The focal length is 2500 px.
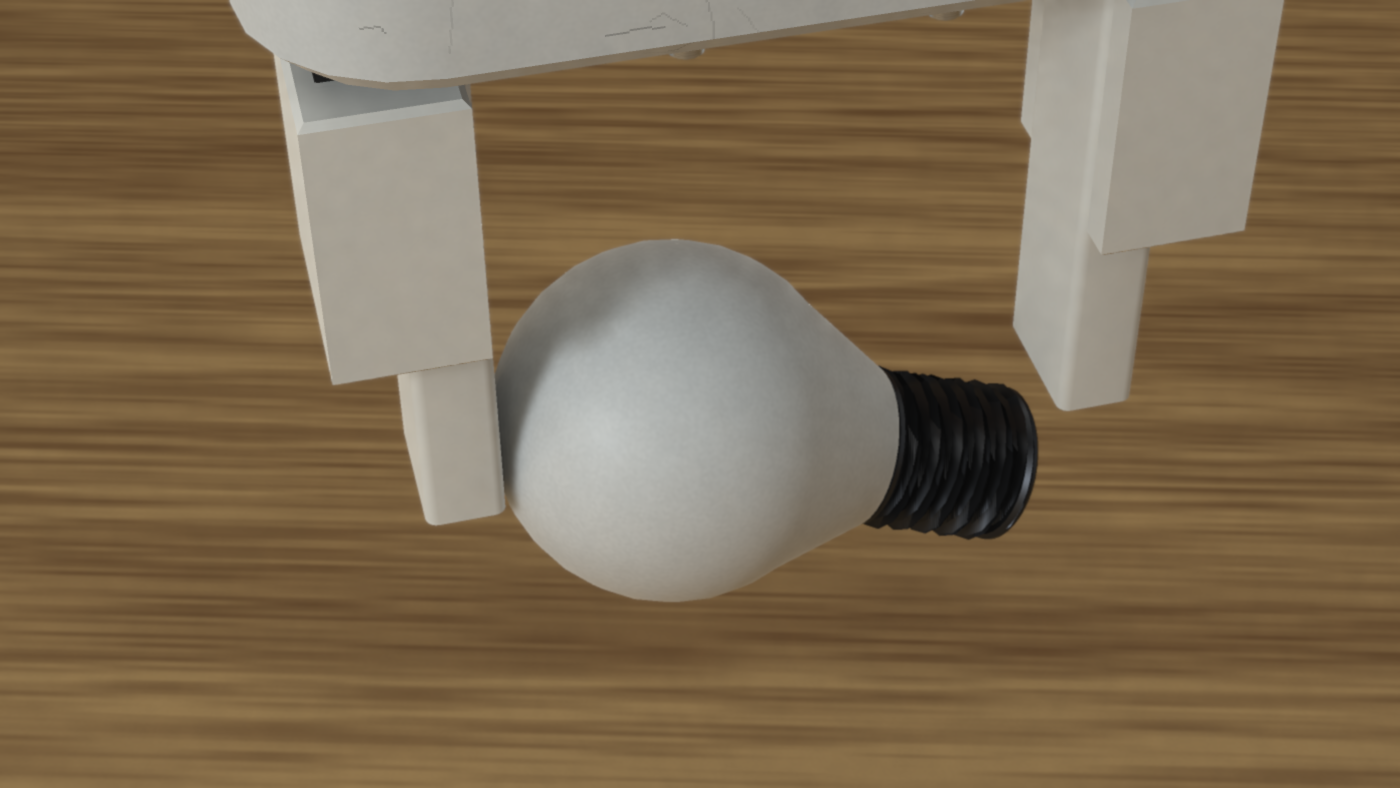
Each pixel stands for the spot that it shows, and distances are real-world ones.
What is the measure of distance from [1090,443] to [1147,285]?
0.075 meters

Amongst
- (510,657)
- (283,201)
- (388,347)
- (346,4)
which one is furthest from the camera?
(283,201)

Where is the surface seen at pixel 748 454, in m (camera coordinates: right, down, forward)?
(0.007, 0.009, 0.355)

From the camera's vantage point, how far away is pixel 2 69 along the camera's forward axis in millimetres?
715

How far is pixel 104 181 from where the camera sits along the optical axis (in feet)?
2.154

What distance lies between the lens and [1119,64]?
337mm

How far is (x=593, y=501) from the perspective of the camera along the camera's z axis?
357mm

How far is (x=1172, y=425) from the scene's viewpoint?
0.559 meters

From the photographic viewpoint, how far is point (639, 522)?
35.7 cm

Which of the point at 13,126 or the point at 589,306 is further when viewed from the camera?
the point at 13,126

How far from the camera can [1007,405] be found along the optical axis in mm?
397

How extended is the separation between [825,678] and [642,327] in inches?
5.68

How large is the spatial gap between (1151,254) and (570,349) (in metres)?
0.300

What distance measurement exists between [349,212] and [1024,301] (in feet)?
0.394

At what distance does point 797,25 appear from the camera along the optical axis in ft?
1.007

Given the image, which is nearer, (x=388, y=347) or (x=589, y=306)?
(x=388, y=347)

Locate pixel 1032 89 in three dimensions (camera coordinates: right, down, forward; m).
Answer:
(0.050, -0.045, 0.373)
